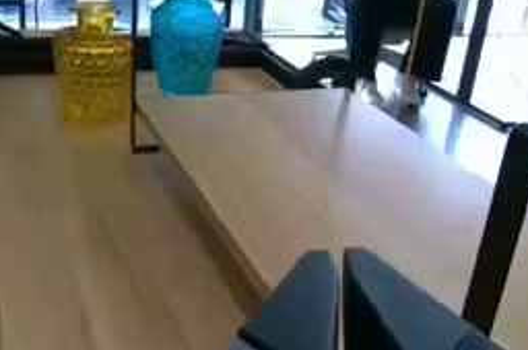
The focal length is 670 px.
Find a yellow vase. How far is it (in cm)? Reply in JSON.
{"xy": [93, 52], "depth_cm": 58.9}
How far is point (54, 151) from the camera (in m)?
0.545
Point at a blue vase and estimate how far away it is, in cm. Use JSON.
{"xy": [186, 21], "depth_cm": 63.5}
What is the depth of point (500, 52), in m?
4.457
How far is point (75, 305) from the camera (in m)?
0.366
